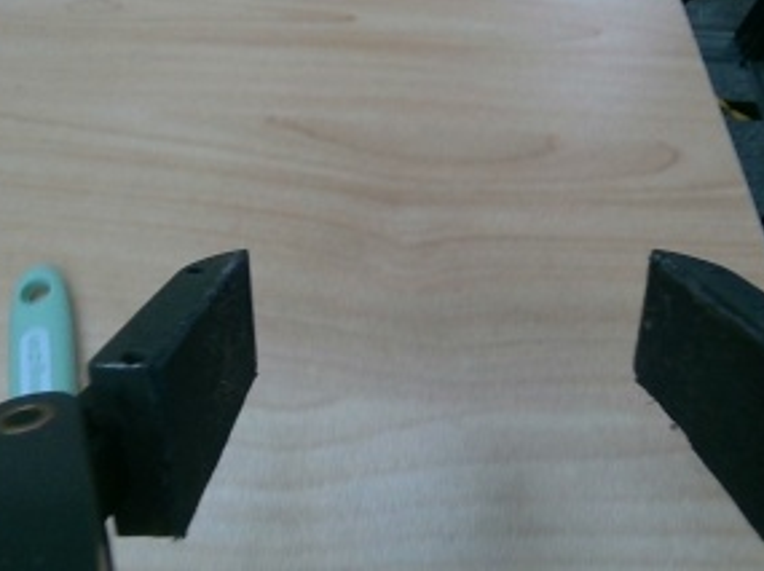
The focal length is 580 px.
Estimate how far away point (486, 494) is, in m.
0.137
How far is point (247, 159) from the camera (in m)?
0.187
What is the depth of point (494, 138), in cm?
19.6
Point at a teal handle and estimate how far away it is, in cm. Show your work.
Position in the image: (41, 333)
Opposite edges: (12, 331), (73, 331)
Apparent span = 73 - 12 = 61 px
True span ≈ 1.5 cm
Distance from the camera = focal length · true span / apparent span = 580 · 1.5 / 61 = 14.3 cm
